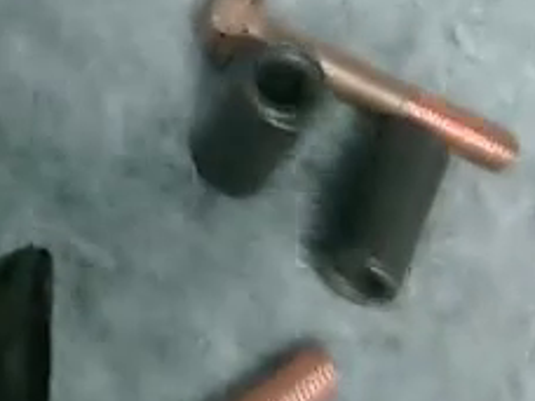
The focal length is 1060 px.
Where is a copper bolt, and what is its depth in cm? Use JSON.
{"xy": [235, 19], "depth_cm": 21.8}
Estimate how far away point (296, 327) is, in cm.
20.1
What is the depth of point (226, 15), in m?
0.220
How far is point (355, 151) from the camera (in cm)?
22.1
